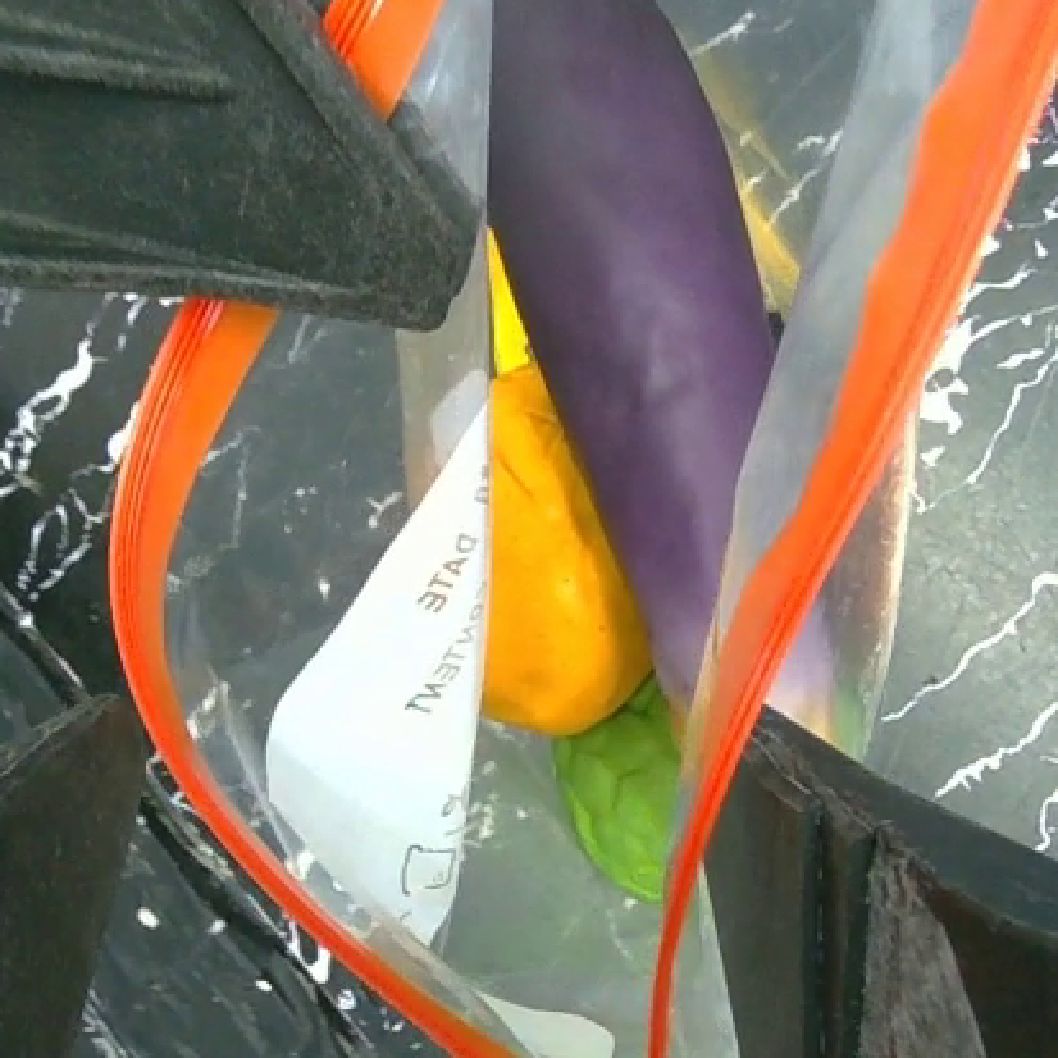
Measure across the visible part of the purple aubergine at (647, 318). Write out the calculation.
Physical size ≈ 4.4 cm
Edges: (535, 349), (760, 289)
Size in pixels = √((760 − 535)² + (349 − 289)²) = 233 px
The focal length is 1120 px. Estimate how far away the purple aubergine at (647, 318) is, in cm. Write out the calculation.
Depth = focal length × physical size / size in pixels = 1120 × 4.4 / 233 = 21.2 cm
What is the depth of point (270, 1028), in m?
0.391
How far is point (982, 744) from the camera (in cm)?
32.4
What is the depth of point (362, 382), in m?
0.377
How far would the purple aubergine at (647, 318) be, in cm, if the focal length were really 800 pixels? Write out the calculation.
Depth = focal length × physical size / size in pixels = 800 × 4.4 / 233 = 15.1 cm
